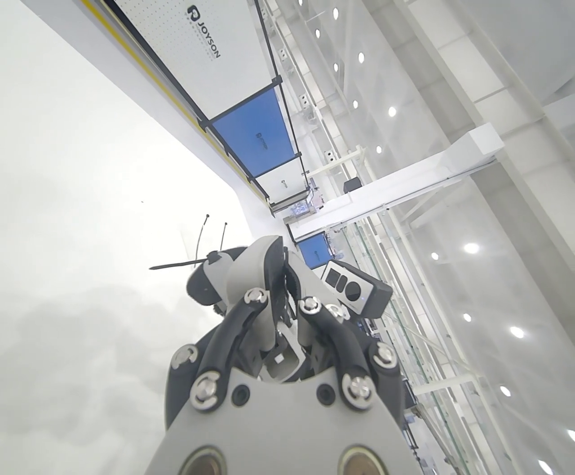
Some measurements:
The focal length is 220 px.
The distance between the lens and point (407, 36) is 9.9ft.
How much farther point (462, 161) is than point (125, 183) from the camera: 7.6ft.
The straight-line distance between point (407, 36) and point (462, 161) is 7.3ft.
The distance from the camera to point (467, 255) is 11.6ft.
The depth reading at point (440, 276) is 14.2ft.
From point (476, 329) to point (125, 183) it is 18.0ft.
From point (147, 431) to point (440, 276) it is 17.8ft.
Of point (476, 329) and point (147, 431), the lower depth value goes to point (147, 431).
